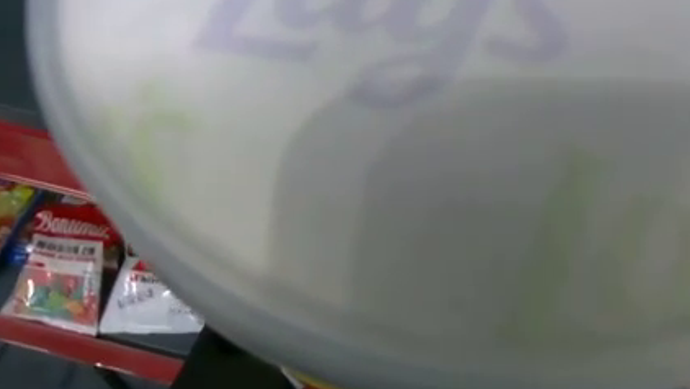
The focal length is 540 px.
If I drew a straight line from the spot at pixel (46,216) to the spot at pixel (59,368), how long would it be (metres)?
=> That's roughly 0.444 m.
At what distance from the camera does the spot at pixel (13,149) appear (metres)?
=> 0.354 m, roughly.
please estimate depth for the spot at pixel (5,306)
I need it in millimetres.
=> That's 696 mm.
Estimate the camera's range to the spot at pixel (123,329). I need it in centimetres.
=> Close to 68.8 cm.
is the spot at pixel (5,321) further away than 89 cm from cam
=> no
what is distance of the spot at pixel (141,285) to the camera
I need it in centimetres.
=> 69.7 cm or so.
